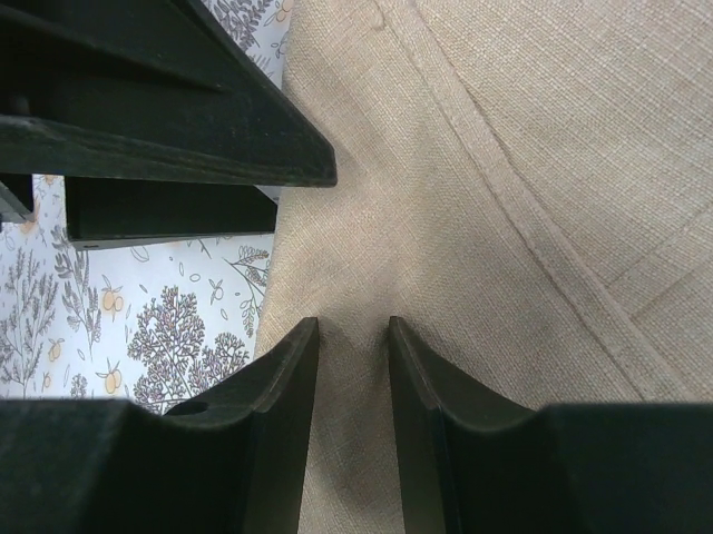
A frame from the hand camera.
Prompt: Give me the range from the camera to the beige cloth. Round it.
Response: 13 centimeters

